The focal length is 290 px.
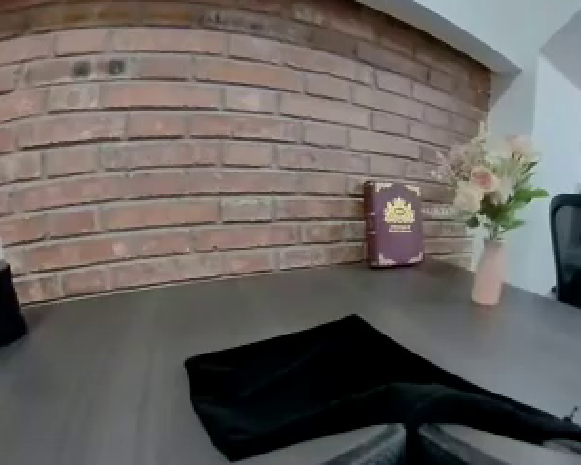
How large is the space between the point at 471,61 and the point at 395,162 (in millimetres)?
492

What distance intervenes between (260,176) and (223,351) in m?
0.421

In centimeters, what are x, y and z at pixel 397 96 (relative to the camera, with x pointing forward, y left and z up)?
(73.8, -26.7, 38.8)

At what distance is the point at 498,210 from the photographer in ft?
1.216

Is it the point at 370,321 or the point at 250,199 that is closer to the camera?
the point at 370,321

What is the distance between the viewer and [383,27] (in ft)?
2.270

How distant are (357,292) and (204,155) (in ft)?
1.393

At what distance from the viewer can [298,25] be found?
642mm

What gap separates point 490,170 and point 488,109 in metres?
0.723

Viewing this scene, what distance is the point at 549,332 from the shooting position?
30.7 cm

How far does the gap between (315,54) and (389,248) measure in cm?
51.2

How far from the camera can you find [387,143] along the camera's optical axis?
0.751 m

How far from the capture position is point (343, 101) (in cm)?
70.1

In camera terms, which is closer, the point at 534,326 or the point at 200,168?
the point at 534,326

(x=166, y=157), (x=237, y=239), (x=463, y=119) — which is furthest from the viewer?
(x=463, y=119)

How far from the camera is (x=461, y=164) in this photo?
0.387 metres

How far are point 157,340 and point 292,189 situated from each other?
16.88 inches

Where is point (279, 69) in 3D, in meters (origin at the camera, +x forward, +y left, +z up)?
(0.649, 0.044, 0.366)

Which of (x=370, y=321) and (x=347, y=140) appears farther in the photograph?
(x=347, y=140)

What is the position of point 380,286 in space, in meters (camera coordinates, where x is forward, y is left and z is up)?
(0.576, -0.183, -0.113)

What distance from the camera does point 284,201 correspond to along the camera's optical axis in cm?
69.7

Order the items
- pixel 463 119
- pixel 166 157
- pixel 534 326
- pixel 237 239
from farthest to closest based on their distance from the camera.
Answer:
pixel 463 119
pixel 237 239
pixel 166 157
pixel 534 326

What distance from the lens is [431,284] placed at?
1.858ft
